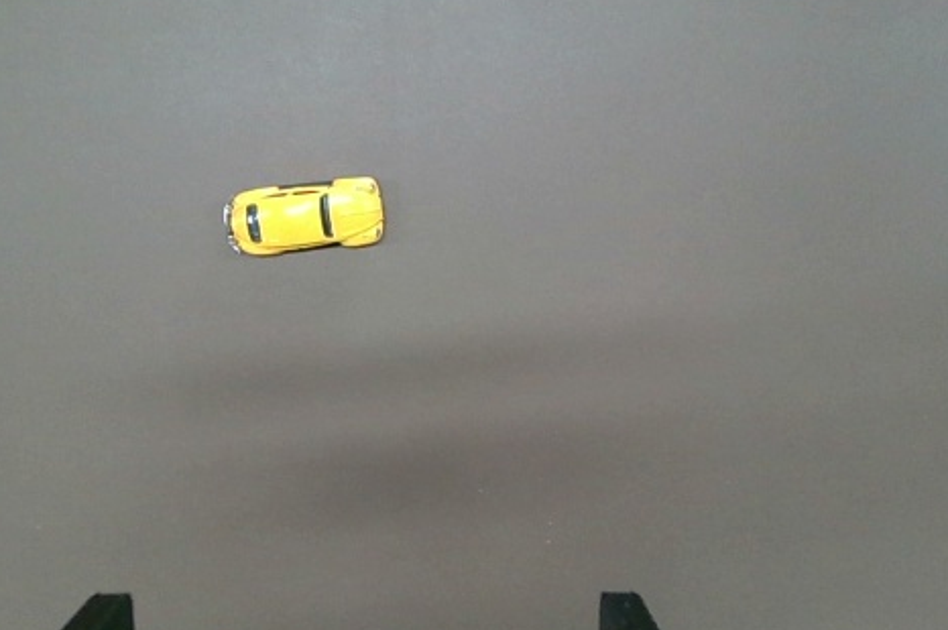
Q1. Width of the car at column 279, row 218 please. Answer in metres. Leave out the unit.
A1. 0.045

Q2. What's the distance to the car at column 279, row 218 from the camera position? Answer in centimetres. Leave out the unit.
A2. 53.3

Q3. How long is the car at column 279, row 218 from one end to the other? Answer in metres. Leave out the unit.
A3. 0.108

